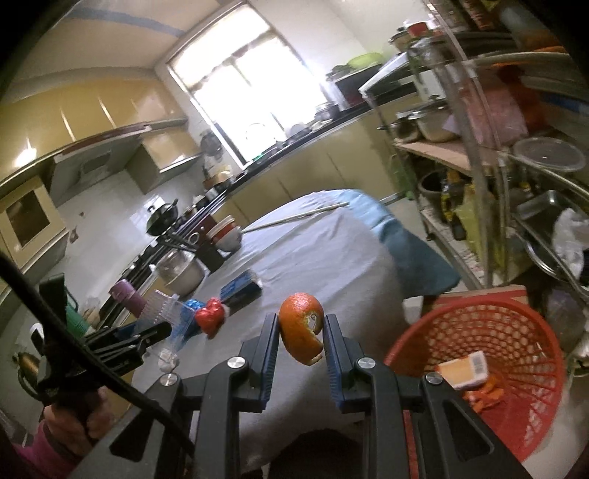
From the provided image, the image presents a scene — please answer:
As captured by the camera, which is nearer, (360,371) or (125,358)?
(360,371)

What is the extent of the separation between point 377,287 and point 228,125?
2.38 meters

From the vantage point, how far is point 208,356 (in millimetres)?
382

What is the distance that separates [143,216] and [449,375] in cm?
204.3

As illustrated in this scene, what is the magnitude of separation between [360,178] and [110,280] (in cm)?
191.6

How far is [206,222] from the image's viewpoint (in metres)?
1.39

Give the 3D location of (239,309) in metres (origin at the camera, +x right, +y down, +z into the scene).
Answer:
(-0.123, 0.104, 0.452)

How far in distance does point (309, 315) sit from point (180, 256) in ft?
2.44

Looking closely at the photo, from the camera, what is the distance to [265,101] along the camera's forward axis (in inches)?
71.59

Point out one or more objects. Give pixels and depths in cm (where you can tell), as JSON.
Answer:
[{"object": "red mesh basket", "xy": [515, 405]}, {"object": "orange peel", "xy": [302, 328], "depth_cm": 10.7}]

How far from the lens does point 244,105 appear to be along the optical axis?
1.85 meters

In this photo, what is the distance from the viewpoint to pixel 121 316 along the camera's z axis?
2.270ft

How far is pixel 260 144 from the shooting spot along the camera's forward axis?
2.09m

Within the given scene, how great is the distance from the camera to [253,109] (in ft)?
6.15

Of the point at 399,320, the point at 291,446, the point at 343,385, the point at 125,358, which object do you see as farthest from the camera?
the point at 399,320

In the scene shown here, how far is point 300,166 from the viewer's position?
5.197 feet

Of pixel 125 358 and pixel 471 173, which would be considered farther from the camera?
pixel 471 173

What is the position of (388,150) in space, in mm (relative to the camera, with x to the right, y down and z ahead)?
(656, -795, 1418)
